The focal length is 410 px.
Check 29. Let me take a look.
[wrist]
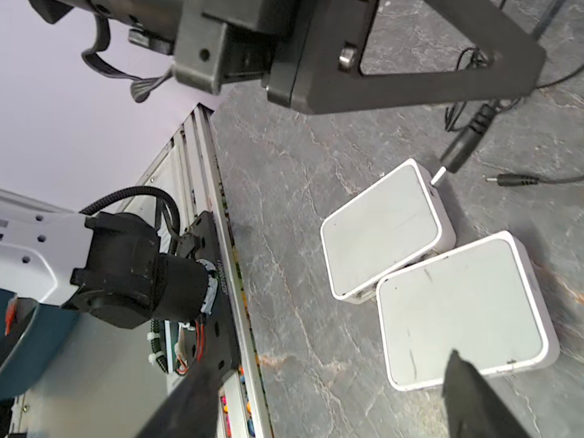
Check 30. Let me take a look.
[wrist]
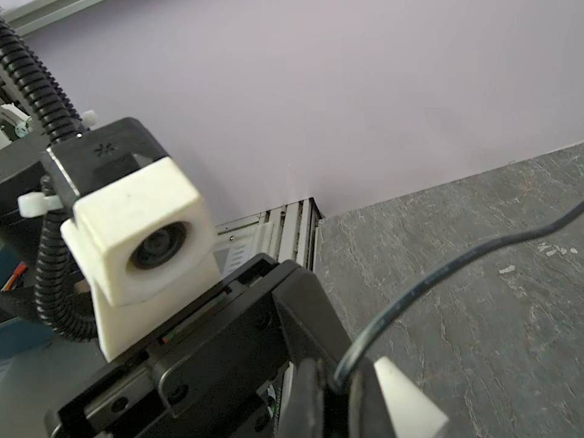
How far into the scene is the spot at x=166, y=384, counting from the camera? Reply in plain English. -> Estimated at 16.6cm.
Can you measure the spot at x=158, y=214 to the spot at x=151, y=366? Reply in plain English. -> I get 7.5cm.
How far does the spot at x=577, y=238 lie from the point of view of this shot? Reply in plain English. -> Looks like 42.1cm.
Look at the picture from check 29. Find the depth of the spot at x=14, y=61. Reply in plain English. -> Depth: 56.9cm.
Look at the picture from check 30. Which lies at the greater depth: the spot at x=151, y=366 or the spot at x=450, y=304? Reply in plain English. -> The spot at x=450, y=304 is more distant.
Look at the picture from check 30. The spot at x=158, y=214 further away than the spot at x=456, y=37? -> No
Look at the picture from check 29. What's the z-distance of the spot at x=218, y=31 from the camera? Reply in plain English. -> The spot at x=218, y=31 sits about 10.3cm away.
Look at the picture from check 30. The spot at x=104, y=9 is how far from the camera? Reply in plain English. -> Roughly 52.8cm.
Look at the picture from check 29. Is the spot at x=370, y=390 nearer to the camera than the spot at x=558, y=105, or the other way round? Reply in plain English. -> That would be the spot at x=558, y=105.
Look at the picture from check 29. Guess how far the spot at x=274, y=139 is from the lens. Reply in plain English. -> Depth: 49.7cm.
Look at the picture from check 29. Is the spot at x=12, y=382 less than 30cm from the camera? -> No
